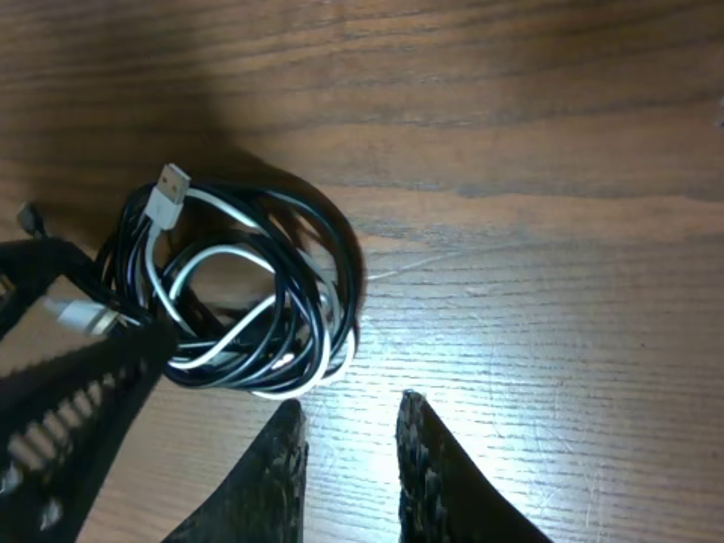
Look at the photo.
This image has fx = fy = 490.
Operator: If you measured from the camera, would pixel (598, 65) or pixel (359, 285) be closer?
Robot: Pixel (598, 65)
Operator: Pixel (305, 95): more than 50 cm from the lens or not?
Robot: No
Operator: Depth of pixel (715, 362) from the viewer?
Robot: 18.2 cm
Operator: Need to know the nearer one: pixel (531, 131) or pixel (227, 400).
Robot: Pixel (531, 131)
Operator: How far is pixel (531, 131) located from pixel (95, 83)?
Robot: 19.8 cm
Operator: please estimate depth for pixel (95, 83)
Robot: 22.6 cm
